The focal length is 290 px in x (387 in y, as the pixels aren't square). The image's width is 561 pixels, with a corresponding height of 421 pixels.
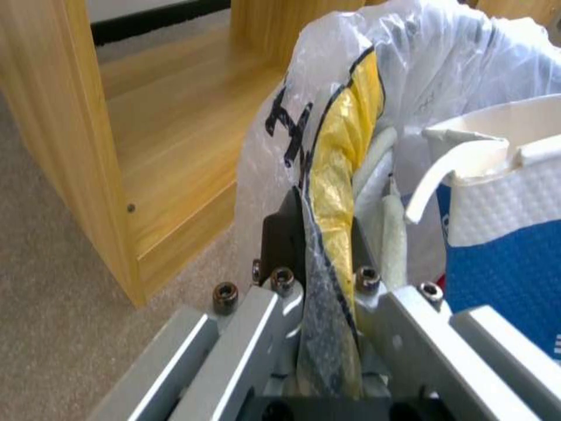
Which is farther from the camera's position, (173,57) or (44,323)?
(173,57)

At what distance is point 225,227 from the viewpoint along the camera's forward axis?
55.2 cm

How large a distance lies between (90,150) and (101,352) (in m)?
0.254

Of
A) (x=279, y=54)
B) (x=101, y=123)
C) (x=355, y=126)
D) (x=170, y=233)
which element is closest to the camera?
(x=355, y=126)

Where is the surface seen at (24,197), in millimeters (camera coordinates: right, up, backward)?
(-540, 24, -596)

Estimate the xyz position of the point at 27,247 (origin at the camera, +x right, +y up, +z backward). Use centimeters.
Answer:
(-49.4, -5.0, -55.3)

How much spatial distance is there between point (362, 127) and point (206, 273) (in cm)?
43.3

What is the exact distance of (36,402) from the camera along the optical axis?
1.345ft

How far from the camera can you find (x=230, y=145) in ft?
1.887

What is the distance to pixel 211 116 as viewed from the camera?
0.615 meters

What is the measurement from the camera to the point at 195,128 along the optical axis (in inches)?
22.97

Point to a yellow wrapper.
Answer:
[339, 193]

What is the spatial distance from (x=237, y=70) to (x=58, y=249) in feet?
1.637

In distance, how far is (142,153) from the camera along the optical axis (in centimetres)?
51.4

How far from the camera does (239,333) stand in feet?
0.258

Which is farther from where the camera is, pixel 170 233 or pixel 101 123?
pixel 170 233

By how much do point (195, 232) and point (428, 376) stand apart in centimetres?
45.1

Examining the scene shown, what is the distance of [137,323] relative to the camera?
47.1cm
